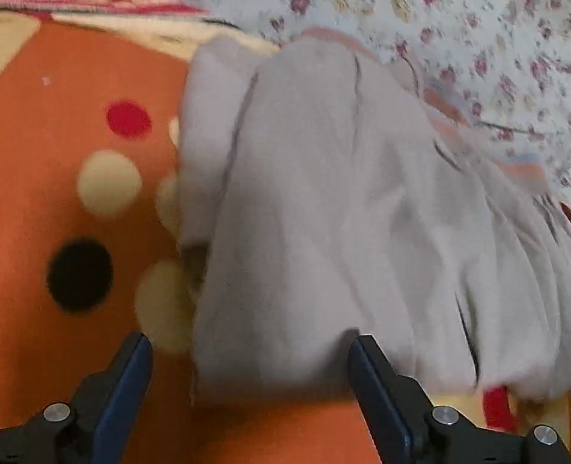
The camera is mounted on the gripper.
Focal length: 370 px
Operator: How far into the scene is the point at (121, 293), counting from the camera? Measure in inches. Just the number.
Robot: 5.3
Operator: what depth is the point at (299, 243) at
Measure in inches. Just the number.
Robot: 5.1
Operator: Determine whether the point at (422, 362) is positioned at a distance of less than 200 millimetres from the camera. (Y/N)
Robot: Y
